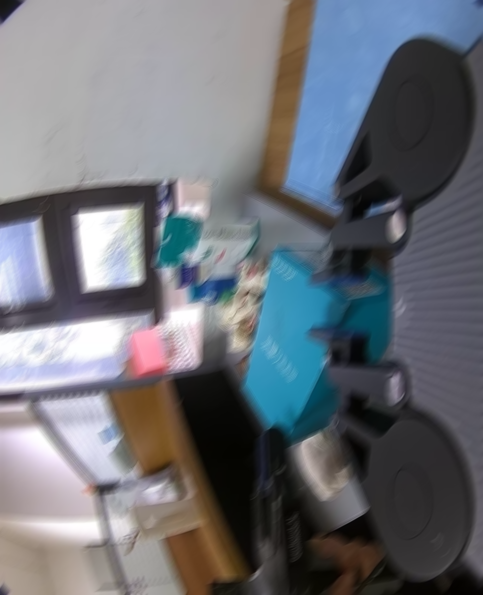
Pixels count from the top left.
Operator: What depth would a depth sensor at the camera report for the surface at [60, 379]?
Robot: about 1.623 m
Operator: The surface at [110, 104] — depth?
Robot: about 0.294 m
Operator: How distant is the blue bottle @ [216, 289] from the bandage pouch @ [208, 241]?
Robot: about 0.088 m
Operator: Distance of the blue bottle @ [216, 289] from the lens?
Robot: about 0.446 m
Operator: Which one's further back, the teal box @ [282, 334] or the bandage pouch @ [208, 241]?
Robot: the bandage pouch
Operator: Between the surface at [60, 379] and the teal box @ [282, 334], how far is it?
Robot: about 2.050 m
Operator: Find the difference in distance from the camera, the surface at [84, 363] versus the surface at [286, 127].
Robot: about 1.292 m
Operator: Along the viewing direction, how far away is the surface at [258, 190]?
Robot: about 0.438 m
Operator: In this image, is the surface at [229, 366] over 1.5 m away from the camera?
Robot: no
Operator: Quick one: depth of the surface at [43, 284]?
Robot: about 1.191 m
